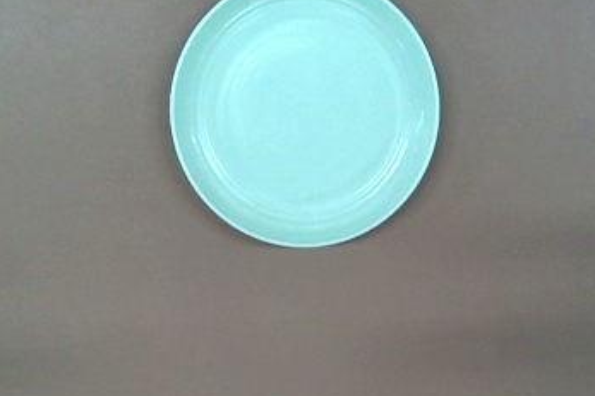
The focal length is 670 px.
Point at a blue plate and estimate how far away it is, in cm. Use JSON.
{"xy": [304, 103], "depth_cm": 50.4}
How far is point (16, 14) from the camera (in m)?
0.49
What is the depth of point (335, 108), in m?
0.51
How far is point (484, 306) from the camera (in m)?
0.55
